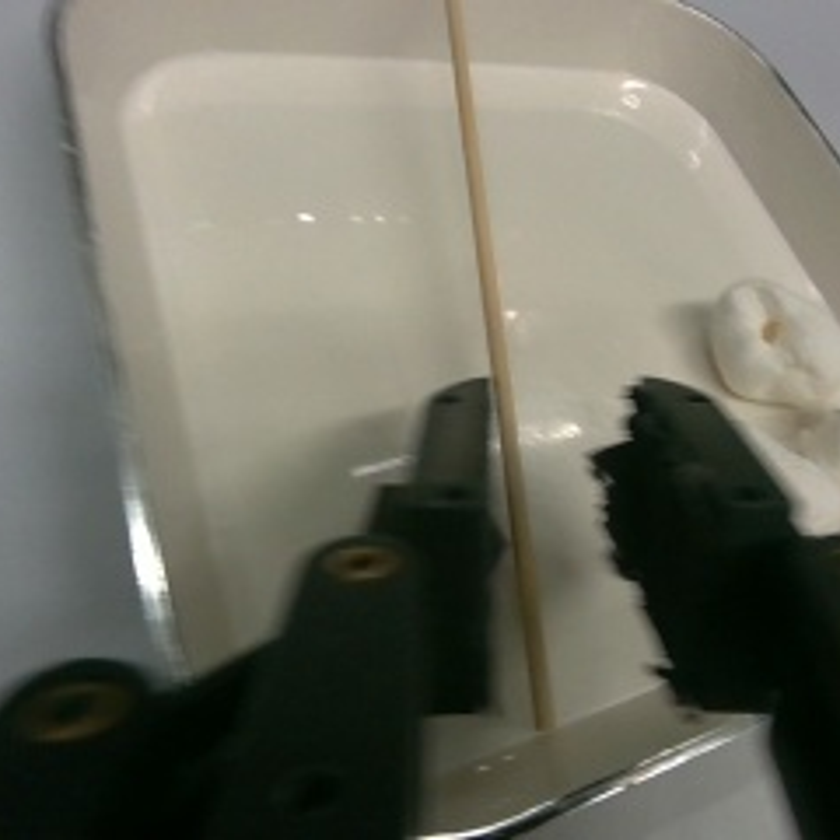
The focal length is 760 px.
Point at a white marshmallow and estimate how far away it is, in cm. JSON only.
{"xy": [785, 355], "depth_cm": 13.6}
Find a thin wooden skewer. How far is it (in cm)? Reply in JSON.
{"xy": [526, 575], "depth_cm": 11.2}
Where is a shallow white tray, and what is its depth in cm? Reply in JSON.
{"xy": [264, 124], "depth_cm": 14.0}
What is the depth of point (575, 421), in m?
0.13
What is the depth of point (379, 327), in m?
0.13
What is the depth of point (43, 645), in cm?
9.0
